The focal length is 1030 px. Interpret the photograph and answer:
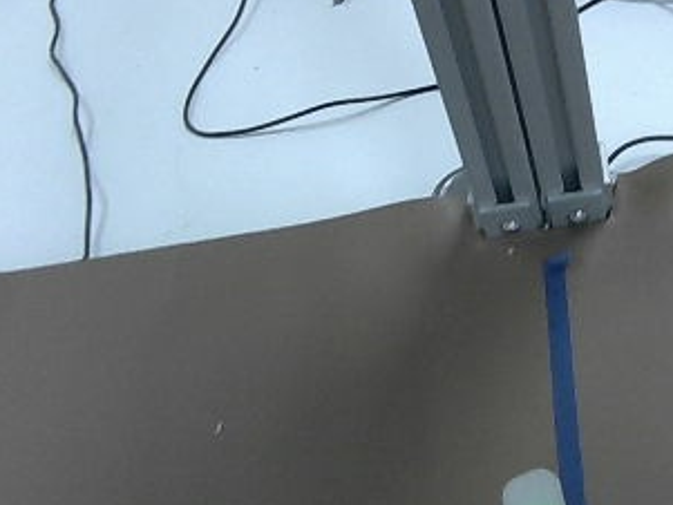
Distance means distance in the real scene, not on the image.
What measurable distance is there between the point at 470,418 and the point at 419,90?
338mm

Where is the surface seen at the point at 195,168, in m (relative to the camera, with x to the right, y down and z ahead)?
(-0.100, -0.061, 0.759)

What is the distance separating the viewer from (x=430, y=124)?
717mm

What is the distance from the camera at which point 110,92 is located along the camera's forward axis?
0.837 m

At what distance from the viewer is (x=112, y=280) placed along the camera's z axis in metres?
0.573

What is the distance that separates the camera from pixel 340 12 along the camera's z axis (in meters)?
0.811

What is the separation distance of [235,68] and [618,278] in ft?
1.401

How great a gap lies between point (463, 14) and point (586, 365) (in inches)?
6.61

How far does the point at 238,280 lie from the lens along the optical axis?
546 millimetres

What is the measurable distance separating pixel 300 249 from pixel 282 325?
0.045 m

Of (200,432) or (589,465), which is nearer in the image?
(589,465)

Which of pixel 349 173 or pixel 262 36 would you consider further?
pixel 262 36

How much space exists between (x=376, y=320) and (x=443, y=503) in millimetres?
100

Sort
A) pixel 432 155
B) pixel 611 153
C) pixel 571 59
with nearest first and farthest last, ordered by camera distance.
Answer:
pixel 571 59 < pixel 611 153 < pixel 432 155

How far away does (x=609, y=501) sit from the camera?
41.8 cm

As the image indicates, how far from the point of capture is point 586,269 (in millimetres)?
479

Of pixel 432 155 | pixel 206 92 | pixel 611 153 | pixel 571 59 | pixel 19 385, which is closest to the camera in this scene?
pixel 571 59

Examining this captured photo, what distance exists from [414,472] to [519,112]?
16.3 centimetres

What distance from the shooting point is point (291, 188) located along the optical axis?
72.0cm

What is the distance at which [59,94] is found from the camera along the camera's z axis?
0.854m

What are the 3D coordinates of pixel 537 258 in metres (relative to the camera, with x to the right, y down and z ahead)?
(0.097, 0.003, 0.490)

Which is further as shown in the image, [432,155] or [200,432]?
[432,155]

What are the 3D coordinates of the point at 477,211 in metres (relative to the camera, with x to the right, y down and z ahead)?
(0.067, -0.020, 0.490)
